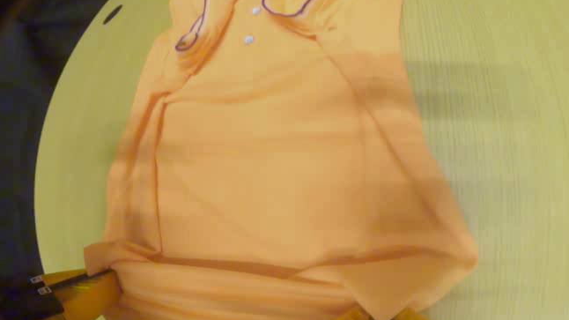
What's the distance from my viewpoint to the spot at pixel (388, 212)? 16.2 centimetres
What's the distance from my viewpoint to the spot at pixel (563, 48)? 13.8 centimetres
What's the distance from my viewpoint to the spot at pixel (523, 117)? 14.1 centimetres
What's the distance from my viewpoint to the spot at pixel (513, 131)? 14.2 centimetres
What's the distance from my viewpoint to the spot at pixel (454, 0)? 18.7 centimetres
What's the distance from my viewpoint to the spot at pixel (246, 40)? 24.7 centimetres
